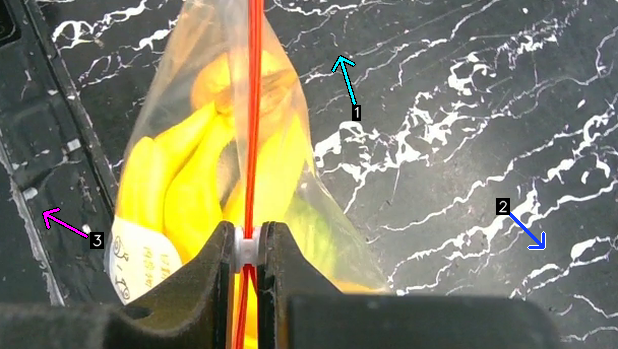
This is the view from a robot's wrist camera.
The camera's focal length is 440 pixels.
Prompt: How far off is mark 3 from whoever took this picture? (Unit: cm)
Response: 36.0

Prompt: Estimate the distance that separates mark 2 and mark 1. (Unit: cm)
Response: 24.6

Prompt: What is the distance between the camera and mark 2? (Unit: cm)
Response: 39.8

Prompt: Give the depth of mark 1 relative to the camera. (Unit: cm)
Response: 40.9

